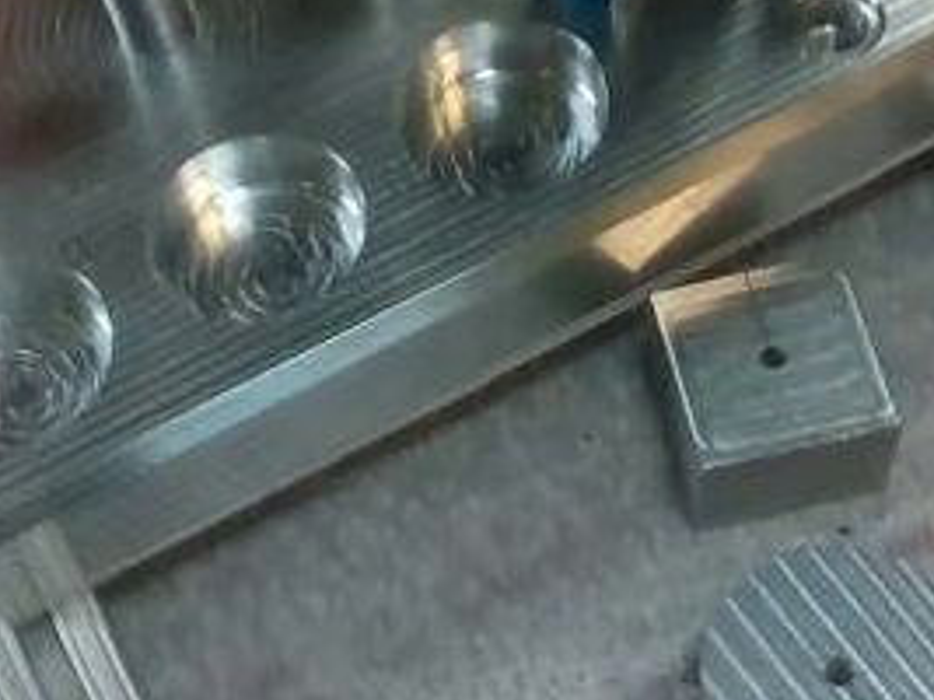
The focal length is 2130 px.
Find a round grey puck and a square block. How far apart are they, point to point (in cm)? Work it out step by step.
Round grey puck: at (834, 659), depth ≈ 37.7 cm
Square block: at (781, 404), depth ≈ 40.2 cm
Offset across the image ≈ 4.5 cm
Depth offset = 40.2 − 37.7 = 2.5 cm
Straight-line distance = √(offset across the image² + depth offset²) = √(4.5² + 2.5²) = 5.1 cm
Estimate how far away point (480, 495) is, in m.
0.429
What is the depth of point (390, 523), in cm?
42.7
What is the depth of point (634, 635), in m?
0.411
